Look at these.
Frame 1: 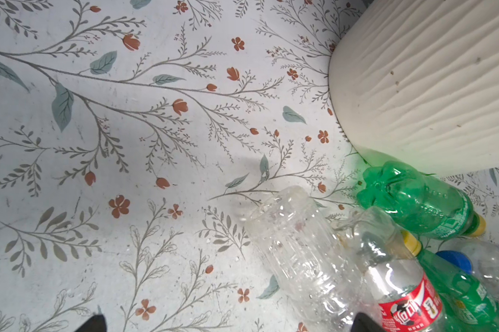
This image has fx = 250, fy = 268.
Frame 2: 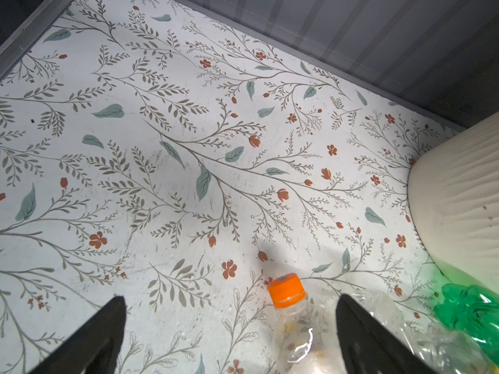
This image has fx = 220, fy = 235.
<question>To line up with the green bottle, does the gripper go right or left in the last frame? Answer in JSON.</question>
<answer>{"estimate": "right"}</answer>
